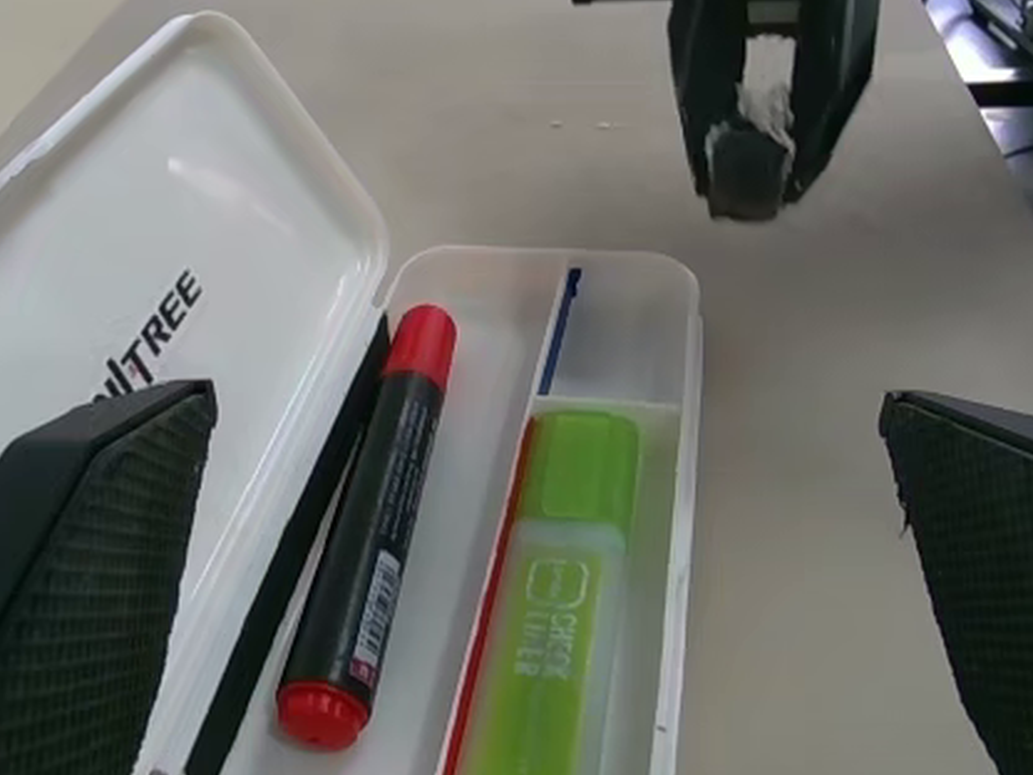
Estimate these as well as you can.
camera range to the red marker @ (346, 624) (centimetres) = 19
